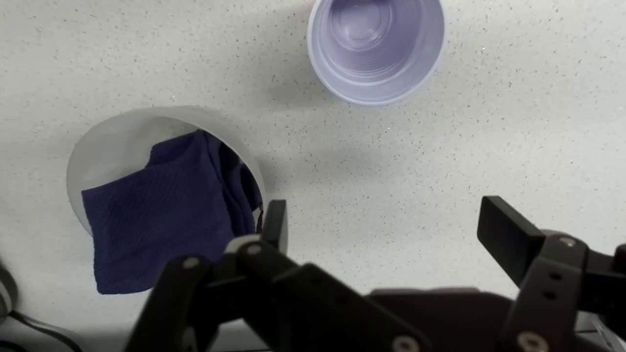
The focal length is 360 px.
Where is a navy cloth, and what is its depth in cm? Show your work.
Pixel: (168, 213)
Opposite edges: (94, 241), (250, 174)
Span in the image = sqrt((250 - 94)^2 + (241 - 174)^2) = 170 px
True span ≈ 17.7 cm
Depth = focal length * true span / span in the image = 360 * 17.7 / 170 = 37.5 cm
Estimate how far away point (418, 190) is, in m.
0.447
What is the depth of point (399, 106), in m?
0.397
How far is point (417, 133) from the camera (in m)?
0.412
